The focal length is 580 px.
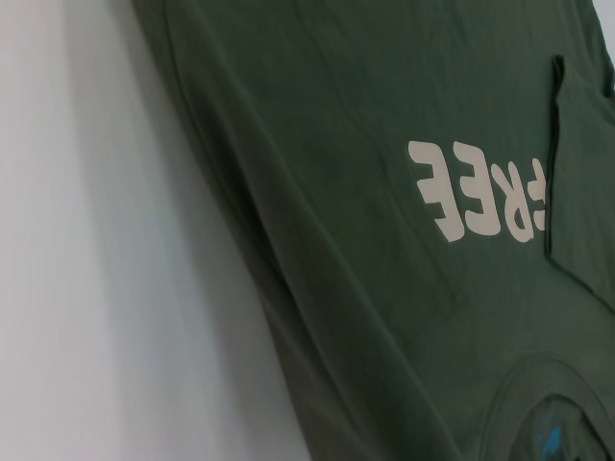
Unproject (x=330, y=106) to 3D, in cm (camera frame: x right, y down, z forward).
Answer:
(1.3, -5.7, 26.2)

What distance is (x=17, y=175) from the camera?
0.545 ft

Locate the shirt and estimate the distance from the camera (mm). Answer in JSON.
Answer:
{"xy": [365, 144], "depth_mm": 272}

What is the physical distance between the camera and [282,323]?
0.687 feet

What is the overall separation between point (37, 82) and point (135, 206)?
4.6 centimetres

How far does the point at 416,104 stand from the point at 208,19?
132 millimetres

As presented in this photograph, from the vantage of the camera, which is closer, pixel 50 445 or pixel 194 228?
pixel 50 445

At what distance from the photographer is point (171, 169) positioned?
201 mm

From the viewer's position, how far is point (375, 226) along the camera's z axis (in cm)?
26.2

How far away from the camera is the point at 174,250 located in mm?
194

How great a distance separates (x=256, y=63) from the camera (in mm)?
236

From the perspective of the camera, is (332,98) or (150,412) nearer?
(150,412)

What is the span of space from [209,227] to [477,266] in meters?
0.164

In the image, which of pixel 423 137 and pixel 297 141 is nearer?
pixel 297 141

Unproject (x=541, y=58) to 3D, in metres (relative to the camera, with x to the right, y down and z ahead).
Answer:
(0.177, -0.130, 0.436)

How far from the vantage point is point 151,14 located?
0.205 m

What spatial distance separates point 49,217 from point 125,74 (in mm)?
58

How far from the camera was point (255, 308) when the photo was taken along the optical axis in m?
0.212
